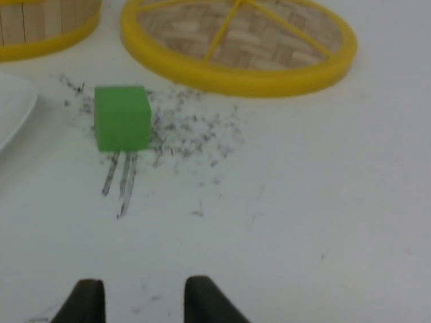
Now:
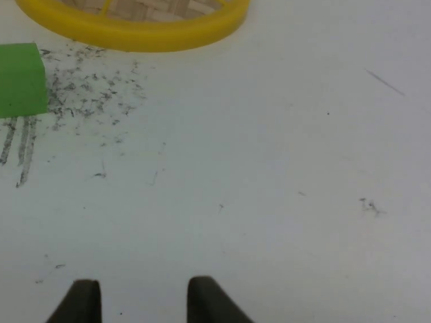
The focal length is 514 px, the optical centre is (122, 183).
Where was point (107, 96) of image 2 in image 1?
[206, 137]
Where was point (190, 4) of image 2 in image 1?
[294, 54]
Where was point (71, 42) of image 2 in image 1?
[173, 84]
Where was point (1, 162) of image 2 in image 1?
[104, 193]
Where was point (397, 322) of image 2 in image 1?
out of view
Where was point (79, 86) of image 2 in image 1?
[179, 126]
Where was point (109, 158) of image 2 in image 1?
[207, 198]
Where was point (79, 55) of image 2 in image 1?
[180, 97]
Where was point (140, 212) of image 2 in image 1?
[236, 254]
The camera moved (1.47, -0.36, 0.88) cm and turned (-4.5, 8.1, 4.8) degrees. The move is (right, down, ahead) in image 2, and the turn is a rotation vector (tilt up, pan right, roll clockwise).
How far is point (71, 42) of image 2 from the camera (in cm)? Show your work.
In image 1: (173, 84)
Lens distortion: small
Without the rotation = (173, 84) rotated by (4.5, -8.1, -4.8) degrees = (90, 41)
Shift in x = 90 - 71 = 19 px
Pixels from centre = 90 - 122 = -32 px
Depth = (focal length · move right - pixels from centre · move ahead) / shift = (514 · 1.47 - (-32) · 0.88) / 19 = (755.58 - (-28.16)) / 19 = 783.74 / 19 = 41.2 cm
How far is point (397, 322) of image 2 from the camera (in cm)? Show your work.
In image 1: out of view, so can't triangulate
Depth by eye ≈ 25.2 cm
